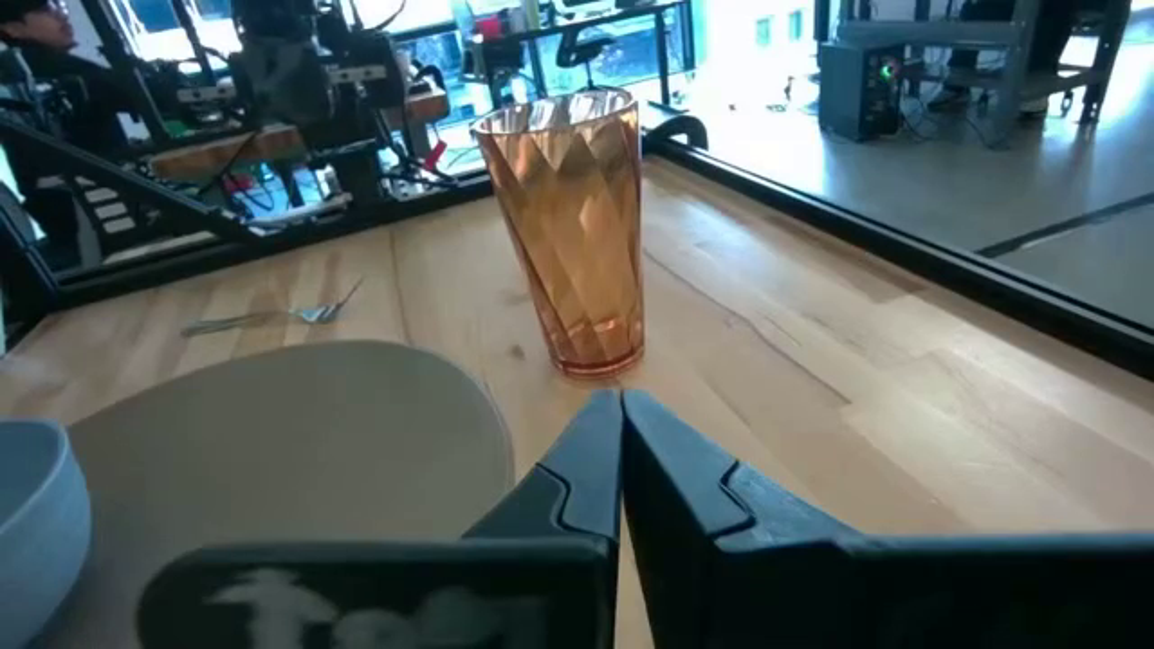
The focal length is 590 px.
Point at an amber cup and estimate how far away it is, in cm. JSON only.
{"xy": [559, 141], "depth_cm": 29.1}
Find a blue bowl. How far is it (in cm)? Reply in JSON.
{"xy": [45, 511], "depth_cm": 24.3}
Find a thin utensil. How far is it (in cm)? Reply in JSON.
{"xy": [321, 314], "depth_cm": 52.0}
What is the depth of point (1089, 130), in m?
2.849
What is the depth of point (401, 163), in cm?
72.9
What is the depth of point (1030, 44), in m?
2.709
